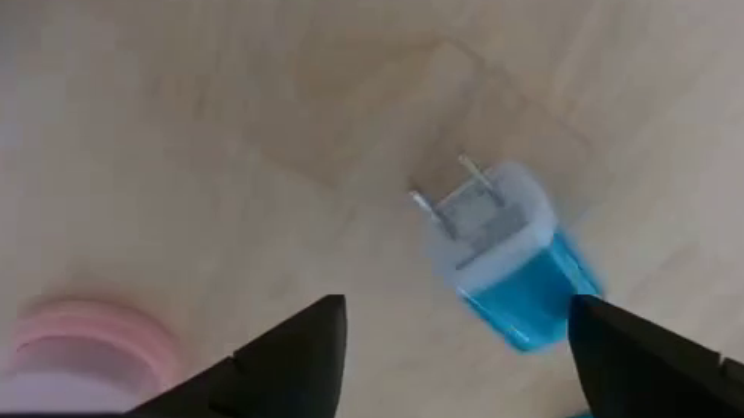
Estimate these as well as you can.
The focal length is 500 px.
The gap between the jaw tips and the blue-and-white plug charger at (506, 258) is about 0.7 in.
